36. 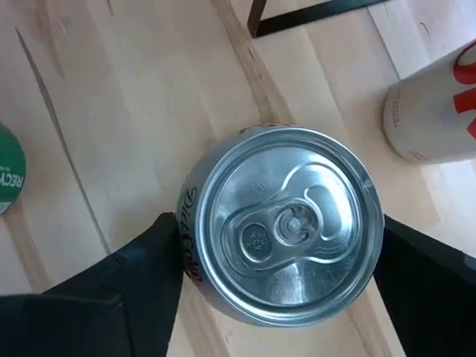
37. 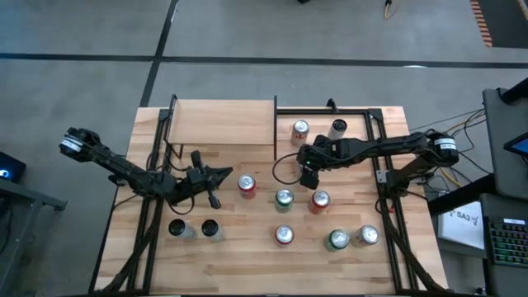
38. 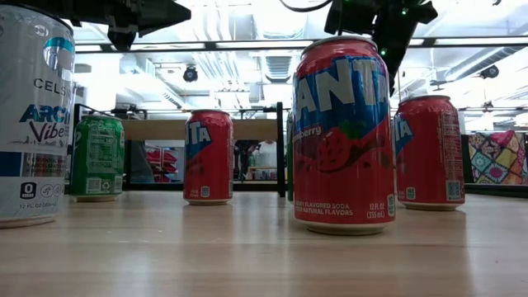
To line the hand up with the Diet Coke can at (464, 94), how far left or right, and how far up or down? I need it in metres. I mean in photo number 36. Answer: 0.092 meters to the right; 0.038 meters up
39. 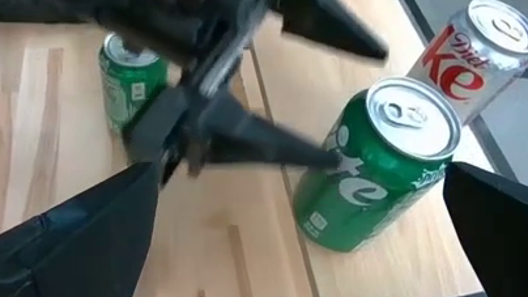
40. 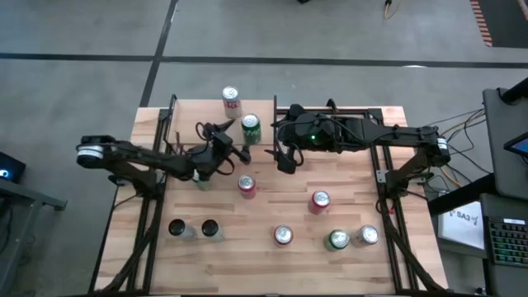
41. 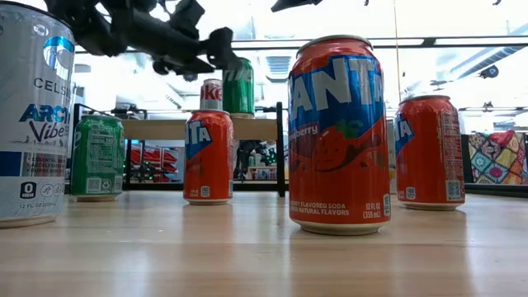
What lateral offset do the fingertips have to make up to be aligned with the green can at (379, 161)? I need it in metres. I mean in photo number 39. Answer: 0.043 meters to the right
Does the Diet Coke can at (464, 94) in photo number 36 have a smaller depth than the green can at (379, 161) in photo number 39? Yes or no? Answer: yes
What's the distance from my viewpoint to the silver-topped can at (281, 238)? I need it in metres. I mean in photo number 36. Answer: 0.089 meters
